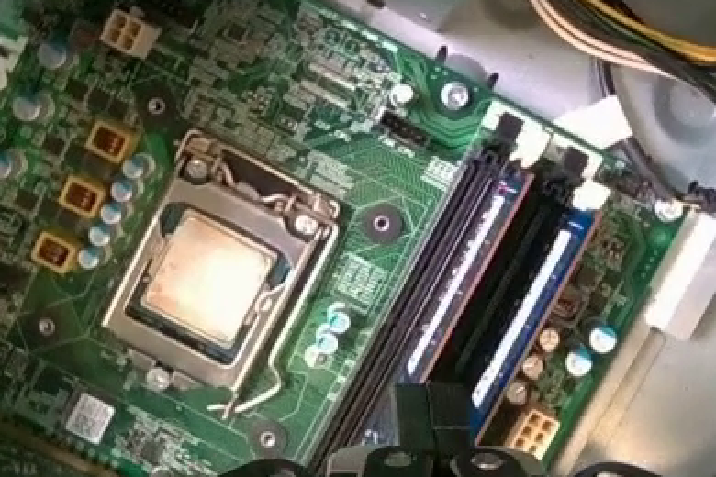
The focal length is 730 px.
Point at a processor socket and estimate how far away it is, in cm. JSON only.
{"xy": [239, 241], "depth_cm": 21.2}
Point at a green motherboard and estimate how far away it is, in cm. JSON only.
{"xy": [120, 90], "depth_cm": 21.3}
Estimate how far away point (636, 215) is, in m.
0.22
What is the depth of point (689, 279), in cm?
22.3
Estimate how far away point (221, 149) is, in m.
0.21
